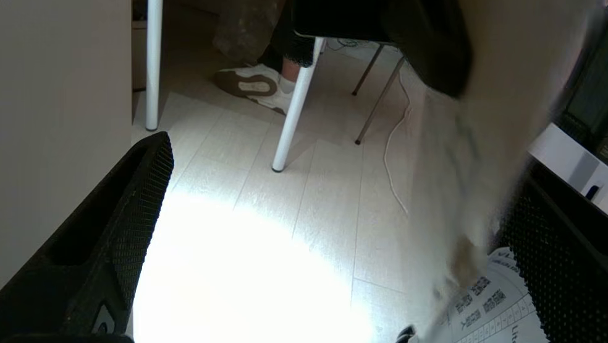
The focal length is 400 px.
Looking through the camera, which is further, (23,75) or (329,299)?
(329,299)

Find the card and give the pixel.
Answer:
[487, 115]

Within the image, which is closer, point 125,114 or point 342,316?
point 125,114

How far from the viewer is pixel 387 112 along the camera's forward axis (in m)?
1.906

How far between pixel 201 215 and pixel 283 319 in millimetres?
377

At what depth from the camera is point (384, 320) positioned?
3.672 feet

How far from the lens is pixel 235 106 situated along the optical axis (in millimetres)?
1598

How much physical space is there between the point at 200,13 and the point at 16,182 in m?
2.003

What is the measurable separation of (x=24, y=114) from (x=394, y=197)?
1325 mm

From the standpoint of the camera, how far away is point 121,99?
0.383m

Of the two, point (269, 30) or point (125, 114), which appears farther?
point (269, 30)

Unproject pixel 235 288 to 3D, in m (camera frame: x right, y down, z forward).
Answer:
(-0.178, 0.302, 1.040)

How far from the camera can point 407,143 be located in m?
1.768

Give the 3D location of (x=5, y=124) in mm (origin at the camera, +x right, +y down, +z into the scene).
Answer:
(-213, -33, 274)

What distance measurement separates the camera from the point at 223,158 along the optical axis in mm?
1365

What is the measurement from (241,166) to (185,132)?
0.801ft

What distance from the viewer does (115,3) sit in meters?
0.318

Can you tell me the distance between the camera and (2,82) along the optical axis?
0.257m
